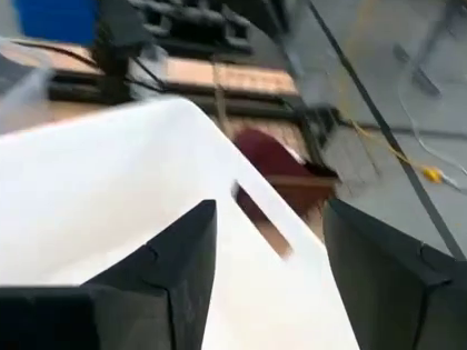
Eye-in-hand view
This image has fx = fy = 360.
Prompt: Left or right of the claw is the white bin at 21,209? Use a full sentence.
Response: Relative to the end effector, the white bin at 21,209 falls on the left.

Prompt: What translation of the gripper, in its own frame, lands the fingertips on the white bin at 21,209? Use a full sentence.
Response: In the end effector's own frame, reaching the white bin at 21,209 takes a move of 20.8 cm to the left, 10.9 cm down and 19.4 cm forward.

